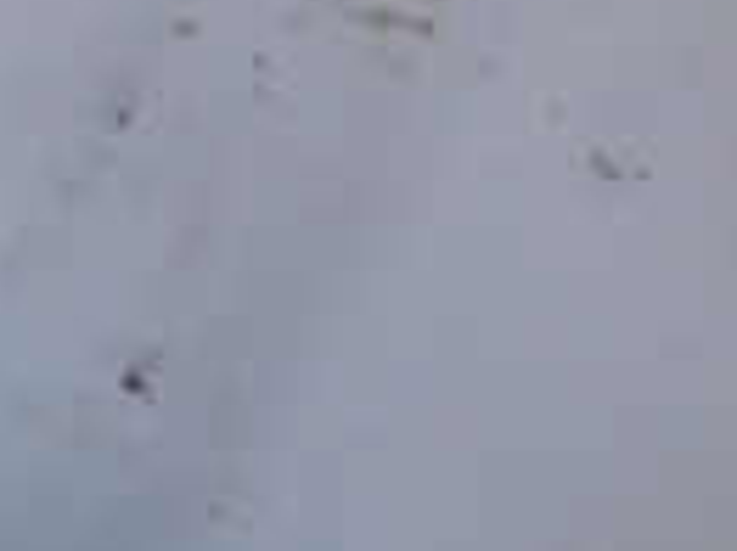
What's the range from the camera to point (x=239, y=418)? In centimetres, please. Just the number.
33.8
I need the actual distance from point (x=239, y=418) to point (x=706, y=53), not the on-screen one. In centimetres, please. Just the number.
16.7
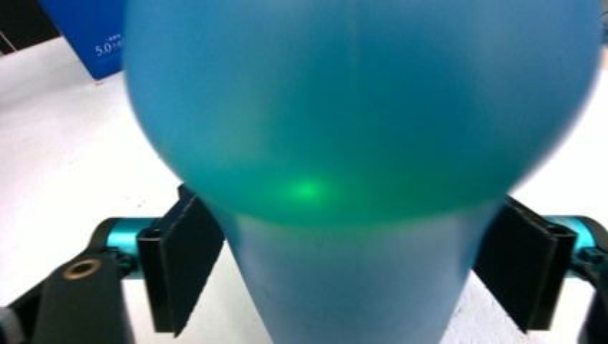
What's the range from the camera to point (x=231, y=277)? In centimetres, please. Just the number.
18.4
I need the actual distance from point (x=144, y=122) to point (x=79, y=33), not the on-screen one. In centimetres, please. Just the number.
15.2
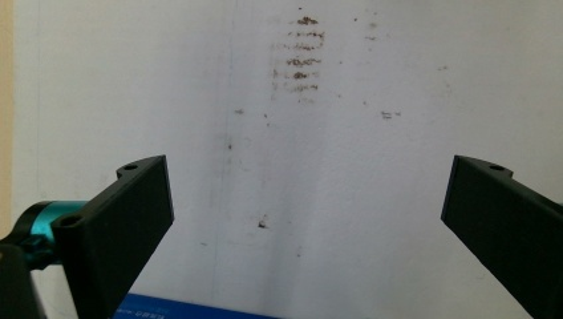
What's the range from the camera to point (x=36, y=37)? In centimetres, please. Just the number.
26.0
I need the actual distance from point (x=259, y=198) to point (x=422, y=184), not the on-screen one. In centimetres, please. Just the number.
14.2
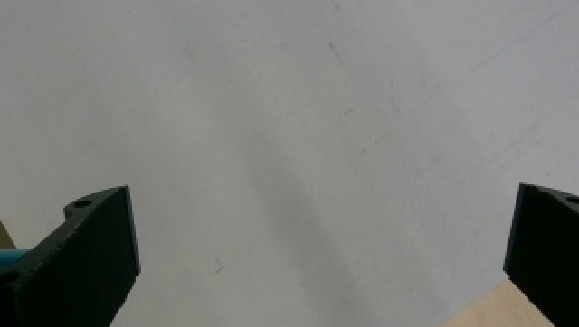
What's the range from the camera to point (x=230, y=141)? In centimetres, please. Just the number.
25.2
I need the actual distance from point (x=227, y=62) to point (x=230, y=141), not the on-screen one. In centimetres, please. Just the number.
5.2
